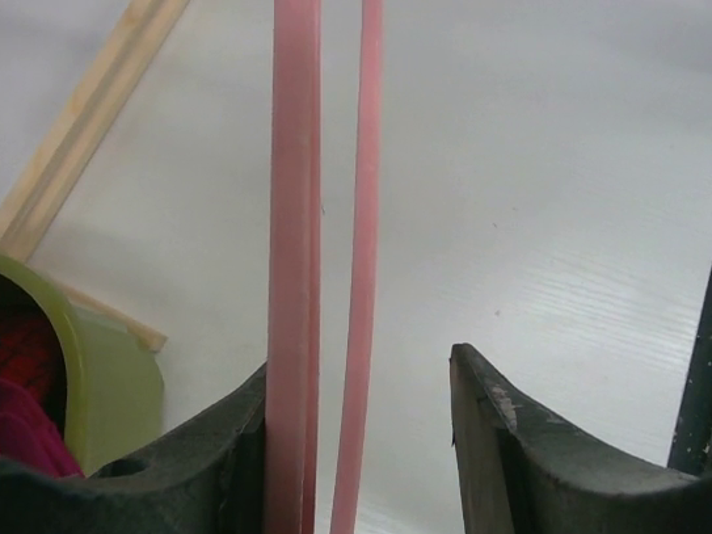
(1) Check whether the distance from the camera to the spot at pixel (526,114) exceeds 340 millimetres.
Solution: yep
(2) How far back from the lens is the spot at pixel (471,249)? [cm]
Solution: 44.3 centimetres
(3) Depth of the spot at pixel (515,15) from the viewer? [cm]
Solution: 48.4 centimetres
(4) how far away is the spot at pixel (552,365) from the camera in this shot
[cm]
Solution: 42.2 centimetres
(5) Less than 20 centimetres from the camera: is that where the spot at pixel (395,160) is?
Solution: nope
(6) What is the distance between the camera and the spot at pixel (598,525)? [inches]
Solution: 1.8 inches
